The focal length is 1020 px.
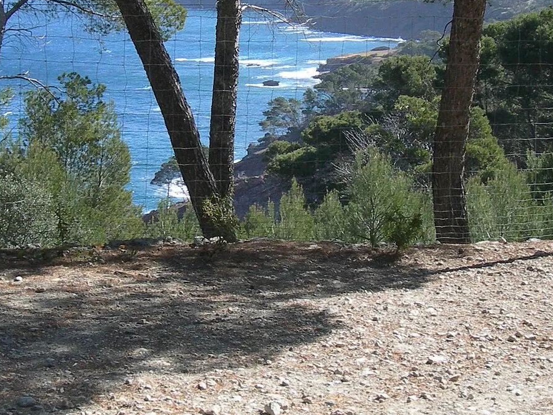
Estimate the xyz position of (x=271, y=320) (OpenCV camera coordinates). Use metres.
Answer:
(-0.03, 0.62, 5.68)

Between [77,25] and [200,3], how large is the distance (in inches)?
256

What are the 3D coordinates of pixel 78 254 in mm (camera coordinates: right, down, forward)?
(-1381, 326, 7112)

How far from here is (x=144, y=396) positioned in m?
4.46

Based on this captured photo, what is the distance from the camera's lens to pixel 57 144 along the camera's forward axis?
50.2 ft

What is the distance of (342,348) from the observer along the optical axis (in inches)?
205

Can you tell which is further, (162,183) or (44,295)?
(162,183)

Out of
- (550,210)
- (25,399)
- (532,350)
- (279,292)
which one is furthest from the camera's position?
(550,210)

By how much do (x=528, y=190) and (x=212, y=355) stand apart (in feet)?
18.2

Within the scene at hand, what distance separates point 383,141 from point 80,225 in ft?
19.7

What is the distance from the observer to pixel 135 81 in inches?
355

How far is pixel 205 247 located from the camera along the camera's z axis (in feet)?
24.0

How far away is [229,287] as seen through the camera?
6.38 metres

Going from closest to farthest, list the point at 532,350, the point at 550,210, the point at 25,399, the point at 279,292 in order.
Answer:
the point at 25,399, the point at 532,350, the point at 279,292, the point at 550,210

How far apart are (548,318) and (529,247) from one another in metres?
1.80

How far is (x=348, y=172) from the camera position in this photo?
11889mm

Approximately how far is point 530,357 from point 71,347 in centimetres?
227

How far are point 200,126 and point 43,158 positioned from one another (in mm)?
6282

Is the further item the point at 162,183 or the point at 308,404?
the point at 162,183

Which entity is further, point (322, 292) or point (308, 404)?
point (322, 292)

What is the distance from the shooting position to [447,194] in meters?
8.08

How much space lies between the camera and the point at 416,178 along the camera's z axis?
1282cm

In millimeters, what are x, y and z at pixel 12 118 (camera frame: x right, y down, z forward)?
(-4091, -1379, 15653)
